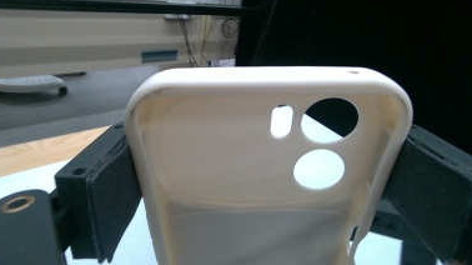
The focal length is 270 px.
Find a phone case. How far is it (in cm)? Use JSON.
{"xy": [239, 211], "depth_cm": 9.1}
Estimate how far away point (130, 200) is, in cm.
8.0
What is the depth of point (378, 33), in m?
1.197
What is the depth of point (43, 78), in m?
1.670
